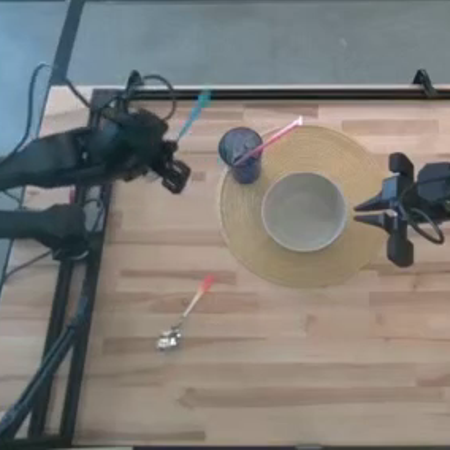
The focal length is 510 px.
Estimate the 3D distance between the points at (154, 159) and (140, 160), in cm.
3.7
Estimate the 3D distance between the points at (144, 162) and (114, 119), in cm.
10.6
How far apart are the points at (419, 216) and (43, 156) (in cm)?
57.4
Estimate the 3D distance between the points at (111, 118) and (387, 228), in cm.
51.5
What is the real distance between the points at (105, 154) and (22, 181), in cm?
11.9
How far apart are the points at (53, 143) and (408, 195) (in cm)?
53.6
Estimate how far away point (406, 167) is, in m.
0.861
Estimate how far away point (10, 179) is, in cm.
71.4
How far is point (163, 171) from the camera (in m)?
0.868
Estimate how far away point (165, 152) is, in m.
0.889
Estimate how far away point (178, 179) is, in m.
0.859
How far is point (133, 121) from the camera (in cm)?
76.2
